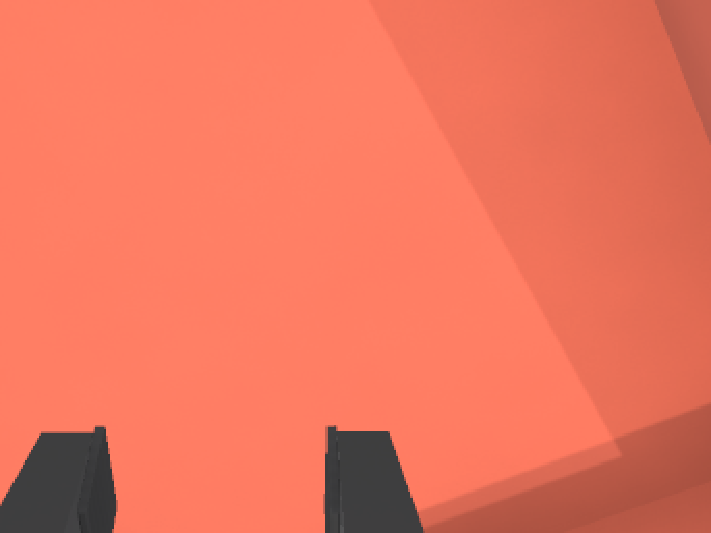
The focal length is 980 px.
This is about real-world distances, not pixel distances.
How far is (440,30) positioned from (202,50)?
0.147ft

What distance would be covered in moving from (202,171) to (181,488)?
0.312 ft

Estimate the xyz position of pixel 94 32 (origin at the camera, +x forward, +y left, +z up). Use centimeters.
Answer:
(18.1, 4.9, 4.4)

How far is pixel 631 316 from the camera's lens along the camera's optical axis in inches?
8.86

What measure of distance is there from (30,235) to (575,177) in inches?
4.53

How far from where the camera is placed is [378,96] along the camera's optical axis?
191mm

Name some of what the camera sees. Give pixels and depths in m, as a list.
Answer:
- bin [287, 254]: 0.212 m

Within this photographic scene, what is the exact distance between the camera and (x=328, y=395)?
0.236 m

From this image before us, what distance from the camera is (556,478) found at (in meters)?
0.255

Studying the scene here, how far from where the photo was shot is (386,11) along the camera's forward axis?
182 millimetres

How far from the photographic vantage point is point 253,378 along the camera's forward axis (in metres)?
0.232

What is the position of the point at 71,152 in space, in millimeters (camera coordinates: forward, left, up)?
(195, 58, 23)

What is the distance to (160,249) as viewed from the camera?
0.210m

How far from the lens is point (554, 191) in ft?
0.674
